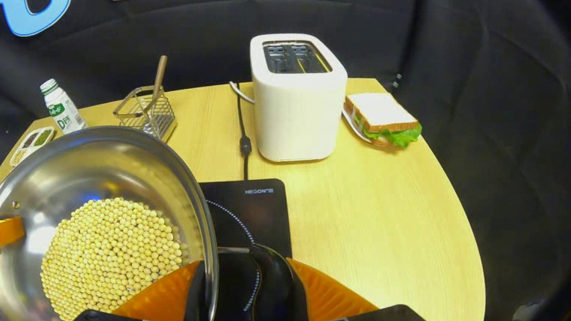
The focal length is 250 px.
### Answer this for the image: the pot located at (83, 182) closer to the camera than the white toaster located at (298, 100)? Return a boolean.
True

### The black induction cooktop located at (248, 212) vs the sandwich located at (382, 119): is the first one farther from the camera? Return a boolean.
False

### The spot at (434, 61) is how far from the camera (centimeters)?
66.2 cm

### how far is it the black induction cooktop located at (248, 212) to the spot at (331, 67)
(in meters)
0.238 m

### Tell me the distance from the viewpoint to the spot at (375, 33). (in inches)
26.7 in

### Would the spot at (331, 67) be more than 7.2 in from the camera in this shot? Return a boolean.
True

